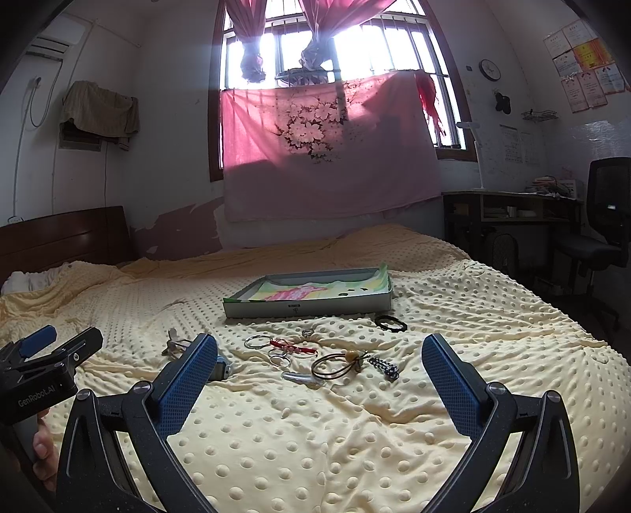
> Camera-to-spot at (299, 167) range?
1.32 m
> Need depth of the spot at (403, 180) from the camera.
1.26 m
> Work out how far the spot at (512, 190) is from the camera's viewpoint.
1.22 m
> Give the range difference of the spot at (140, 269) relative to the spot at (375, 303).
0.82 m
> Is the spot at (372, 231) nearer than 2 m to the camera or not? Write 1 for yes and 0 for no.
1
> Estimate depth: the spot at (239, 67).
1.21 m
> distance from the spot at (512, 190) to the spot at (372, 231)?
1.13 m
